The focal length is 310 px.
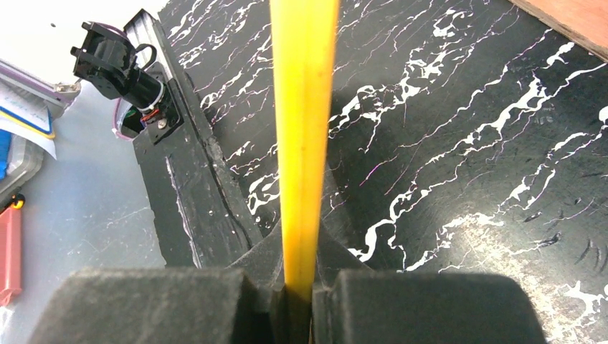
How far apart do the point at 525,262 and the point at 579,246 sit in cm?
3.9

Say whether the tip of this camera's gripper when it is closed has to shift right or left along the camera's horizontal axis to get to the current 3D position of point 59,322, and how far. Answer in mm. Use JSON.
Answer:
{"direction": "left", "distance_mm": 17}

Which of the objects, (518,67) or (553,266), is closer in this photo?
(553,266)

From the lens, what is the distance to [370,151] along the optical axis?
0.351m

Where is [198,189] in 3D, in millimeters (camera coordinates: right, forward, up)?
(-155, 452, -21)

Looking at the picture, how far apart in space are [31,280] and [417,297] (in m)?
0.763

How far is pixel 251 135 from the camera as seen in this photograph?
17.40 inches

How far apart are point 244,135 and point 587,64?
1.267ft

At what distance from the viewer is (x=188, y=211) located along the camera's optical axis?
446mm

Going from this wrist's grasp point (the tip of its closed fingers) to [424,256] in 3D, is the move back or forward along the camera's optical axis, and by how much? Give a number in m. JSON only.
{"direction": "forward", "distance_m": 0.139}

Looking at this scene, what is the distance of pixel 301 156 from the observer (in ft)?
0.186

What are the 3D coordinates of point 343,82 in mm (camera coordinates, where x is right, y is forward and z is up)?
(51, 402, 120)

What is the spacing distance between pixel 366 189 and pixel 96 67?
0.437 m

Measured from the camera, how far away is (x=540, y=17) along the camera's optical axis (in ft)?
1.026

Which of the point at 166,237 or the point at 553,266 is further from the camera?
the point at 166,237

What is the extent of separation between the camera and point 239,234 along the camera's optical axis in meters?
0.392

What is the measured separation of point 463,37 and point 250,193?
1.029 ft

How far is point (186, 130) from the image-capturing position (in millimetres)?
514

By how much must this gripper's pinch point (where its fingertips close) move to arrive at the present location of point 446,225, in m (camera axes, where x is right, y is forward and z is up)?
(0.140, 0.140, -0.029)

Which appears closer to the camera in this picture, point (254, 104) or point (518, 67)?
point (518, 67)

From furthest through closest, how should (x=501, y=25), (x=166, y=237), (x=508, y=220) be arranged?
(x=166, y=237) > (x=501, y=25) > (x=508, y=220)

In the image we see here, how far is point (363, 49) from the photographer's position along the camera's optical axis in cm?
40.6

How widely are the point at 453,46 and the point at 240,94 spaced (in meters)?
0.301

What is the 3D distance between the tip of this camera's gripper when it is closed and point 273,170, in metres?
0.257

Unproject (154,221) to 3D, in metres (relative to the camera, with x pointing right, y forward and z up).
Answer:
(-0.227, 0.469, -0.070)

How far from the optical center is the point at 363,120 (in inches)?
14.54

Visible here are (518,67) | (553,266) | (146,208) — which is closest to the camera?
(553,266)
